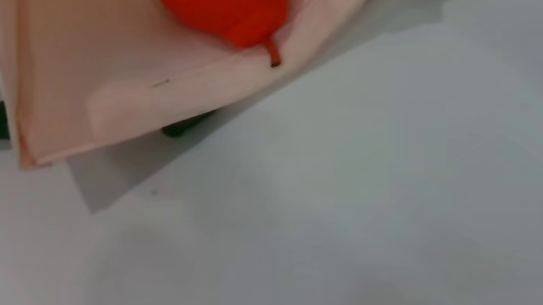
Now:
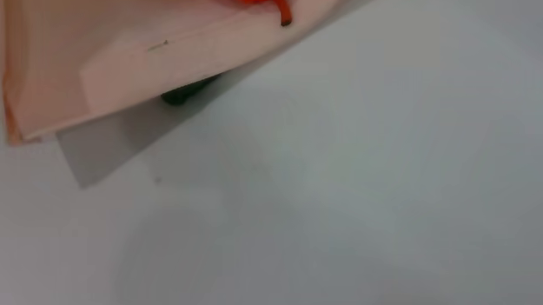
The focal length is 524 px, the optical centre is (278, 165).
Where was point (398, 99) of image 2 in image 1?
[375, 132]
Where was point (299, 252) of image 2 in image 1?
[289, 268]
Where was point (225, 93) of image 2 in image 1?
[221, 126]
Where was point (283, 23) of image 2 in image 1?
[273, 65]
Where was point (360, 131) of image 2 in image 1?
[342, 160]
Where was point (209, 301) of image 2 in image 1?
out of view
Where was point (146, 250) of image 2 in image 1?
[151, 269]
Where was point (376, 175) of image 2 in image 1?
[357, 199]
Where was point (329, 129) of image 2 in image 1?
[315, 159]
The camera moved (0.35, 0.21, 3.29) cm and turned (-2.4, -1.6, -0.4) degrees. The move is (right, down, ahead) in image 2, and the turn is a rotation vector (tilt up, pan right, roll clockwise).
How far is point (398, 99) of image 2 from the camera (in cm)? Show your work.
Match in image 1: (375, 132)
Lens distortion: small
Corrected for the turn = (375, 132) rotated by (2.4, 1.6, 0.4) degrees = (391, 110)
Parallax in y = 110 - 99 = 11 px
Pixels from centre = 110 - 165 = -55 px
Depth = (focal length * move down - pixels from centre * move ahead) / parallax = (524 * 0.21 - (-55) * 3.29) / 11 = (110.04 - (-180.95)) / 11 = 290.99 / 11 = 26.5 cm
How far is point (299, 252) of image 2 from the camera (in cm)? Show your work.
Match in image 1: (289, 268)
Lens distortion: small
Corrected for the turn = (289, 268) rotated by (2.4, 1.6, 0.4) degrees = (303, 246)
Parallax in y = 246 - 252 = -6 px, too small to triangulate
Estimated depth ≈ 25.2 cm
